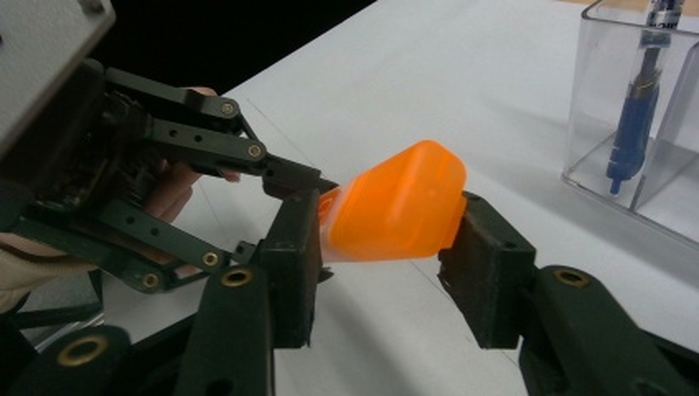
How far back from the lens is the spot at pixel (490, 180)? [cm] 23.6 centimeters
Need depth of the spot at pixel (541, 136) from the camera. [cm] 24.7 centimeters
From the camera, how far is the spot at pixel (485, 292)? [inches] 3.0 inches
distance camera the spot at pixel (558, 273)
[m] 0.070 meters
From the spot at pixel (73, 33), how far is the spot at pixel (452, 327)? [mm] 191 millimeters
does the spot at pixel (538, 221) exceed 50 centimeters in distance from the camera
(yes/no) no
